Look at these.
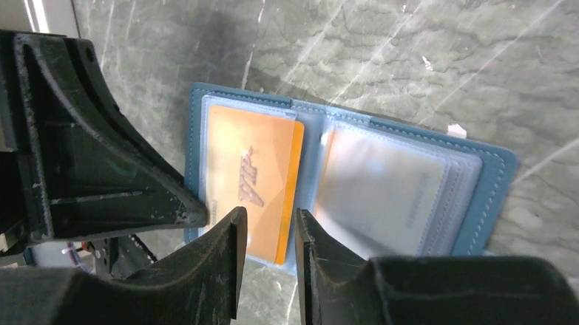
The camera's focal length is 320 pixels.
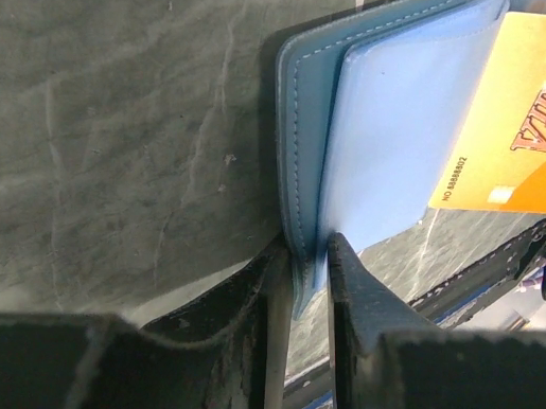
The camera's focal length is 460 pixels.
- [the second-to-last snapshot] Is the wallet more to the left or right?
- right
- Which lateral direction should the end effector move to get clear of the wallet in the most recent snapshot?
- left
